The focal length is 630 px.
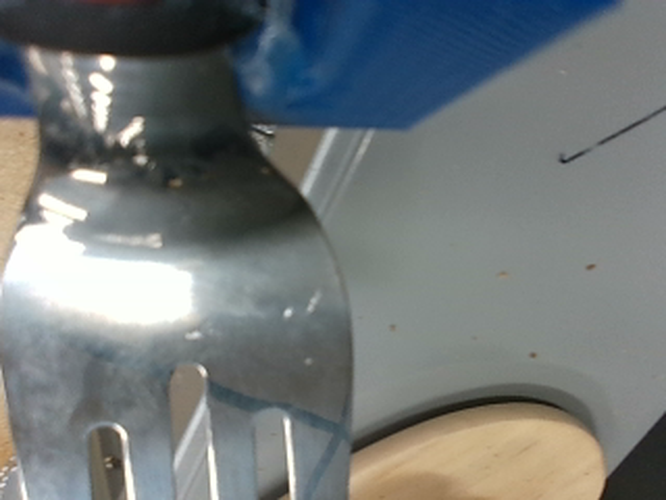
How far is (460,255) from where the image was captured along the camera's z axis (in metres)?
0.199

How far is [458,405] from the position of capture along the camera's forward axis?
23.3 cm

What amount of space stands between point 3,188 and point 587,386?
36.6 cm

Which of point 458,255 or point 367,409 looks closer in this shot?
point 458,255

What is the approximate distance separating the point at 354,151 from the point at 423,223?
0.107 feet

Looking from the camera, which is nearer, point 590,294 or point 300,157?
point 300,157

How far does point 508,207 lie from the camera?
19.3cm

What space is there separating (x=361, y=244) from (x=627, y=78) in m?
0.088

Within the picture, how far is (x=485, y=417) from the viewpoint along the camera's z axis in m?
0.222

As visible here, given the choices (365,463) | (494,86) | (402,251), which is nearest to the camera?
(494,86)

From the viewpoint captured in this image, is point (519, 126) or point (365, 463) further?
point (365, 463)

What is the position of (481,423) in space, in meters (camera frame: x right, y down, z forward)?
(0.048, 0.061, 0.219)

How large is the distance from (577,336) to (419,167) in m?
0.095

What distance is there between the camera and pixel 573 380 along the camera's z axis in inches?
9.46

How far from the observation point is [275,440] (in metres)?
0.225

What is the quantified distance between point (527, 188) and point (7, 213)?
35.9 cm

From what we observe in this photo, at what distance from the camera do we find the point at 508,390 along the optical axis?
0.773ft

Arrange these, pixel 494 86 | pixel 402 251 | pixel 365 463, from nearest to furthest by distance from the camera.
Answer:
pixel 494 86 < pixel 402 251 < pixel 365 463

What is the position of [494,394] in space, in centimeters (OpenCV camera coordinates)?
(5.6, 5.4, 23.5)

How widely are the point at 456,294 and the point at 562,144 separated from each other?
0.057m

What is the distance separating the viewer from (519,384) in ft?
0.772

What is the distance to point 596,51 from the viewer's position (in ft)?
0.564

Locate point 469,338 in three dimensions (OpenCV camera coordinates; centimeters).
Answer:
(4.3, 3.1, 21.9)
